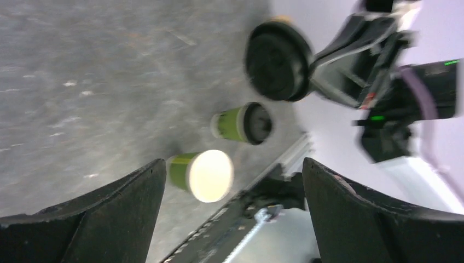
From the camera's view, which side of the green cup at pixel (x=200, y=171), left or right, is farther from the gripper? left
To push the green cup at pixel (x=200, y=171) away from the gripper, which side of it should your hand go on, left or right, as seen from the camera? right
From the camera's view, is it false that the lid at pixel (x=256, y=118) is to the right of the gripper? no
